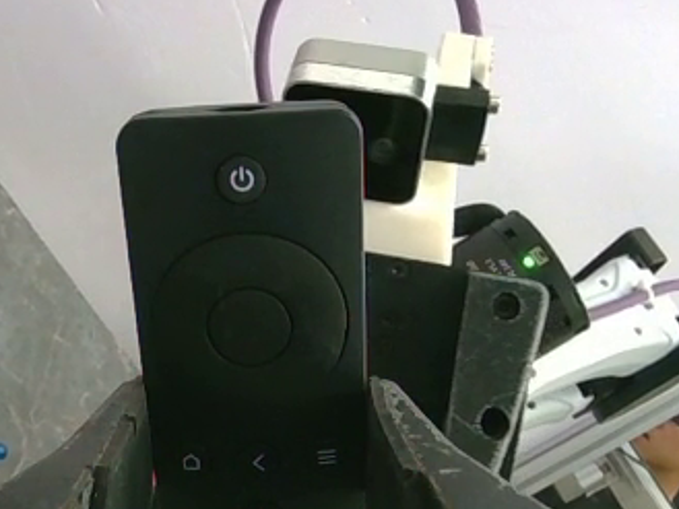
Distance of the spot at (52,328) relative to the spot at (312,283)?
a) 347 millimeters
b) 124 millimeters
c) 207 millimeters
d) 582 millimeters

d

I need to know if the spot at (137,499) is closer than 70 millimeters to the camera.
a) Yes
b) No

b

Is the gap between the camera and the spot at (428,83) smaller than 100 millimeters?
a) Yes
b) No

b

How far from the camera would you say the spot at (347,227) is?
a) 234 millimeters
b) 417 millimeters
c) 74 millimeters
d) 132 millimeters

d

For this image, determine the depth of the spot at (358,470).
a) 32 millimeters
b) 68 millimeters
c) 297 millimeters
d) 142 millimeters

d

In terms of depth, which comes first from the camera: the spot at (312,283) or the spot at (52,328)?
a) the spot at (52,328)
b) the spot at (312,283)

b

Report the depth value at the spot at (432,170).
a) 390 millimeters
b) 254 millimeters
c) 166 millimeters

b

